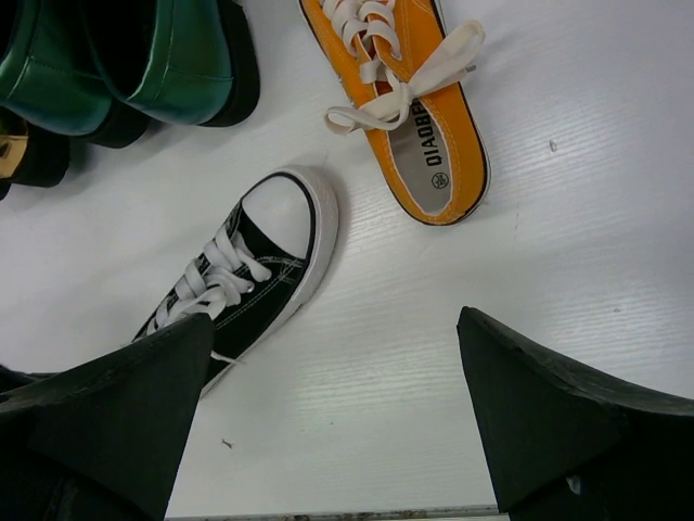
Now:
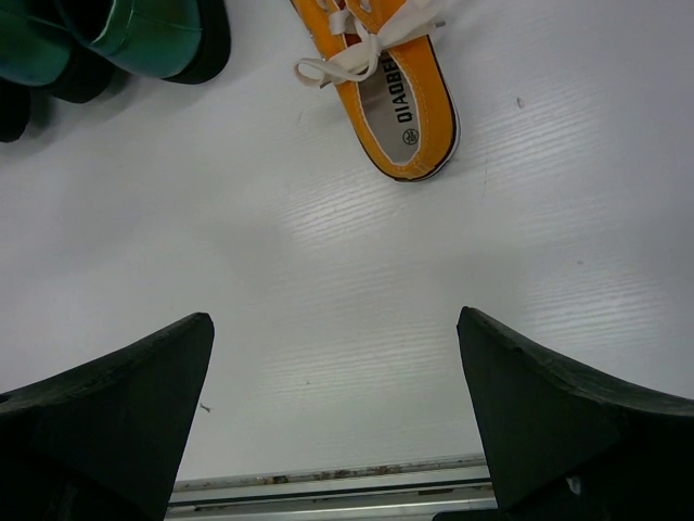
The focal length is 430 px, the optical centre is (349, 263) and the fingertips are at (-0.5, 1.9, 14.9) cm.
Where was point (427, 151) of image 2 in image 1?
[459, 200]
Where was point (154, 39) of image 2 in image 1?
[188, 91]
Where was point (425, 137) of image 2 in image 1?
[457, 186]
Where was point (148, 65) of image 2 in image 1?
[181, 114]
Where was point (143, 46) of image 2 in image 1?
[177, 97]
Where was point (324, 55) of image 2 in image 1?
[354, 102]
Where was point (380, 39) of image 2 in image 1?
[411, 88]
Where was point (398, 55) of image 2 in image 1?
[429, 103]
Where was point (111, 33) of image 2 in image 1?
[146, 88]
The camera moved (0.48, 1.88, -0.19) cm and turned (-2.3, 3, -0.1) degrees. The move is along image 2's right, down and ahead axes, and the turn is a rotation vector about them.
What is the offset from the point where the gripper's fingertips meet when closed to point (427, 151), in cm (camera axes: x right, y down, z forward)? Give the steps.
Same point in image 1: (459, 200)
Lens distortion: small
With the camera's turn undone = (459, 200) rotated by (2.3, -3, 0.1) degrees = (436, 183)
Parallax in y = 183 - 151 = 32 px
Pixels from centre = 183 - 263 = -80 px
Depth = (focal length * move down - pixels from centre * move ahead) / parallax = (430 * 1.88 - (-80) * (-0.19)) / 32 = (808.4 - 15.2) / 32 = 793.2 / 32 = 24.8 cm
Right of the camera = (x - centre x) * depth / focal length = (427 - 349) * 24.8 / 430 = 4.5 cm
Down from the camera = (y - centre y) * depth / focal length = (151 - 263) * 24.8 / 430 = -6.5 cm
Offset = (right, down, depth) - fingertips = (4.5, -6.5, 24.8) - (-0.5, 1.9, 14.9) = (5.0, -8.4, 9.9) cm
If I closed now, would that point be between the fingertips? no
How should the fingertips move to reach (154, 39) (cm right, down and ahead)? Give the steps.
Same point in image 1: (188, 91)
Lens distortion: small
With the camera's turn undone = (188, 91) rotated by (2.3, -3, 0.1) degrees = (159, 66)
Parallax in y = 66 - 39 = 27 px
Pixels from centre = 66 - 263 = -197 px
Depth = (focal length * move down - pixels from centre * move ahead) / parallax = (430 * 1.88 - (-197) * (-0.19)) / 27 = (808.4 - 37.43) / 27 = 770.97 / 27 = 28.6 cm
Right of the camera: about -13.1 cm
Down from the camera: about -15.1 cm
Offset = (right, down, depth) - fingertips = (-13.1, -15.1, 28.6) - (-0.5, 1.9, 14.9) = (-12.6, -17.0, 13.7) cm
If I closed now, would that point be between the fingertips? no
